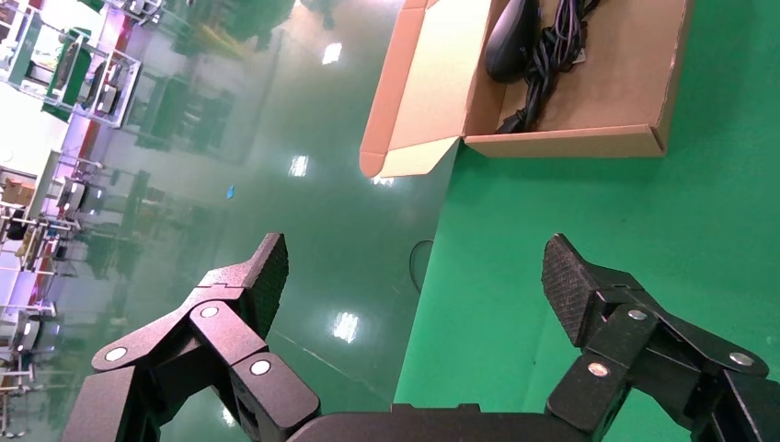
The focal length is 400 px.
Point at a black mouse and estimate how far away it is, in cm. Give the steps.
Location: (515, 31)
Edges: (492, 31), (533, 46)
Apparent span = √((533 - 492)² + (46 - 31)²) = 44 px
Real span ≈ 4.6 cm
Distance = focal length · real span / apparent span = 400 · 4.6 / 44 = 41.8 cm
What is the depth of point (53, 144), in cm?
450.0
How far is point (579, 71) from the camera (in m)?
0.410
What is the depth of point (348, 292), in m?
1.589
